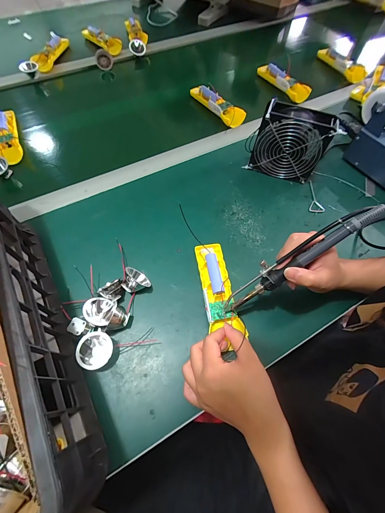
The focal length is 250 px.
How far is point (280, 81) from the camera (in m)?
0.627
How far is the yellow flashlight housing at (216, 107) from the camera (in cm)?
59.4
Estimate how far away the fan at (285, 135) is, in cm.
45.8
